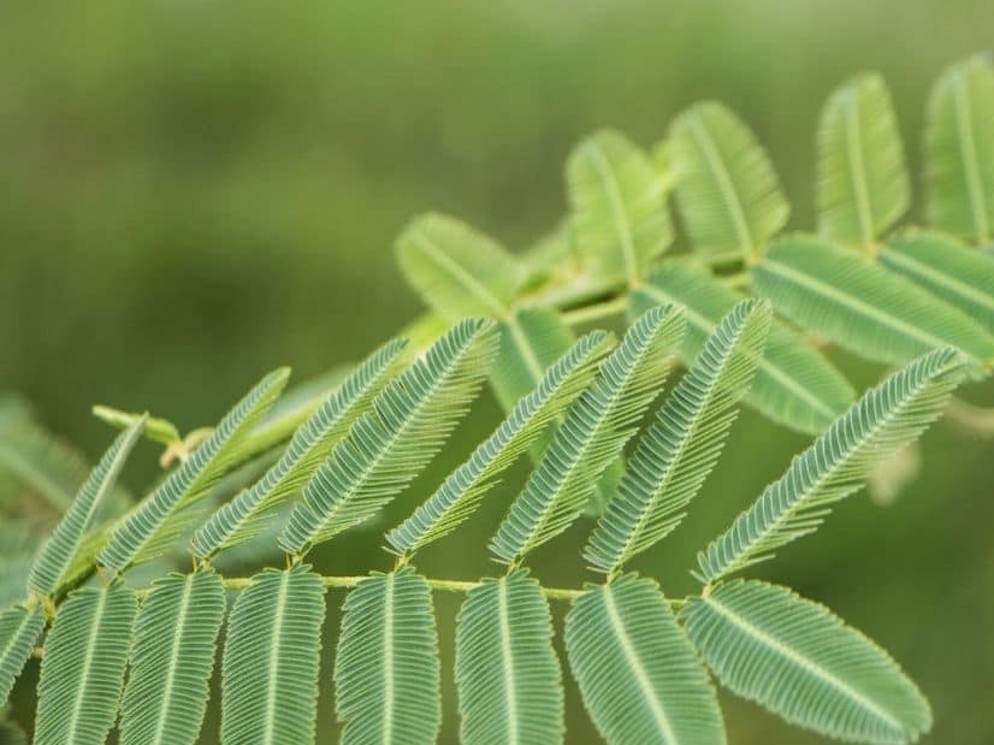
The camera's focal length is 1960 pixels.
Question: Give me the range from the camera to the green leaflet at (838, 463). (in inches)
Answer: 10.6 inches

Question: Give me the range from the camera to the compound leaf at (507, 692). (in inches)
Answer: 10.7 inches

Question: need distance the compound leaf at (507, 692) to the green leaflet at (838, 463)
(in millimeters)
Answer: 56 millimeters

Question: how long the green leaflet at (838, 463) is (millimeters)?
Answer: 47 millimeters

